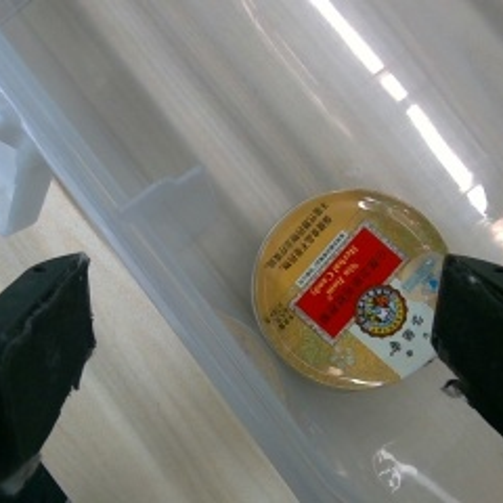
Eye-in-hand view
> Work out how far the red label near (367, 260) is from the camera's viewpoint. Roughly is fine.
Approx. 0.15m
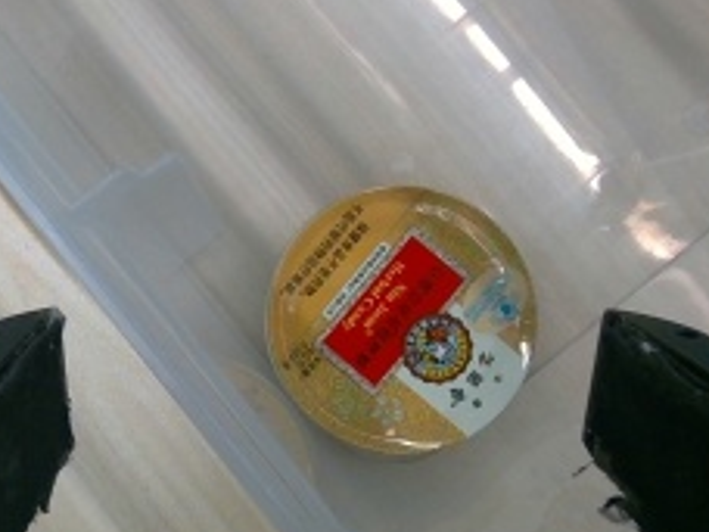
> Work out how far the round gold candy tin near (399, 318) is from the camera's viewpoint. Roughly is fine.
Approx. 0.17m
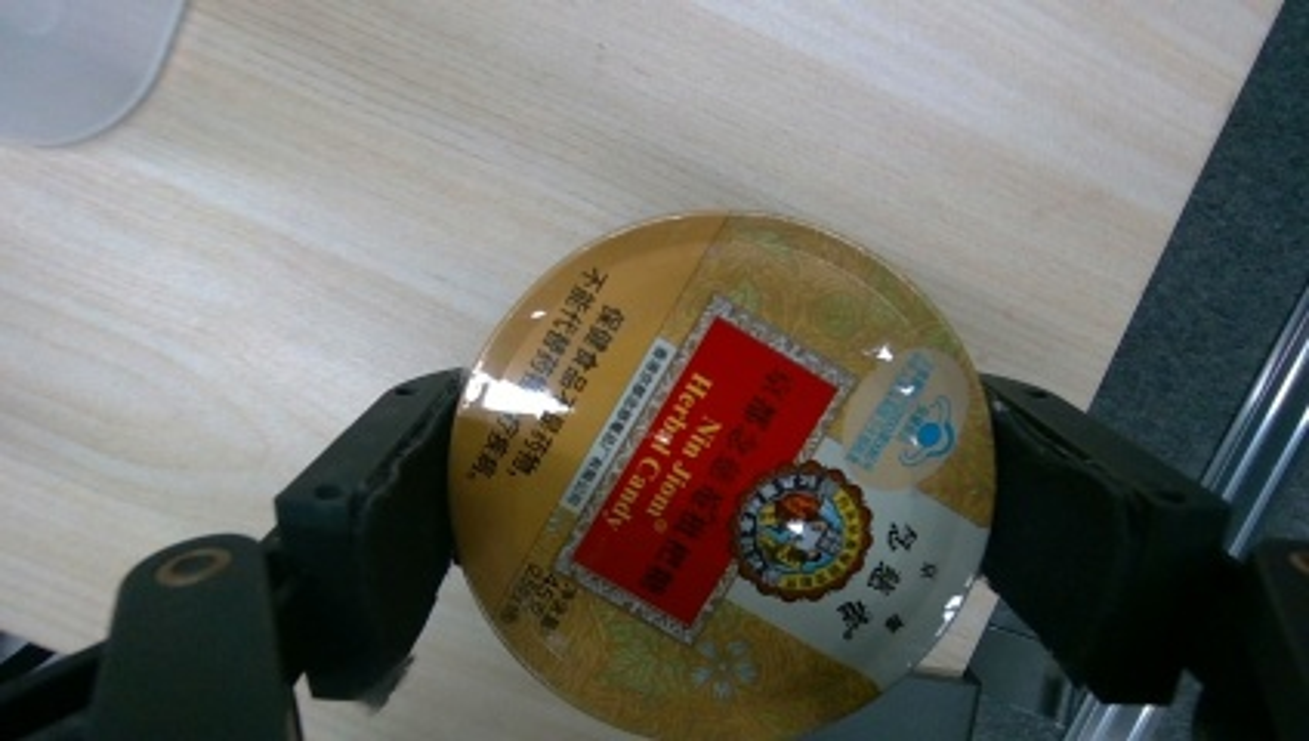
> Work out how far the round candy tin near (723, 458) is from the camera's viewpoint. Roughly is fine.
Approx. 0.07m
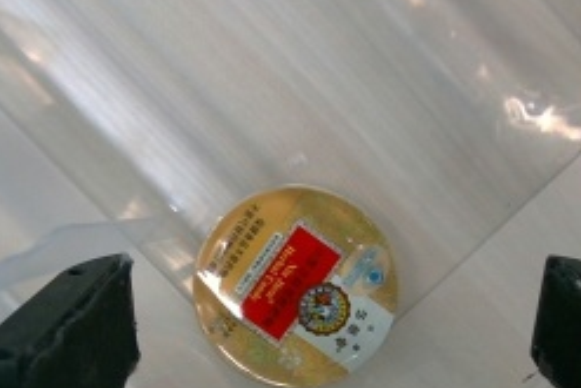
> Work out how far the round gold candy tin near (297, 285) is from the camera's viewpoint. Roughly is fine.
Approx. 0.17m
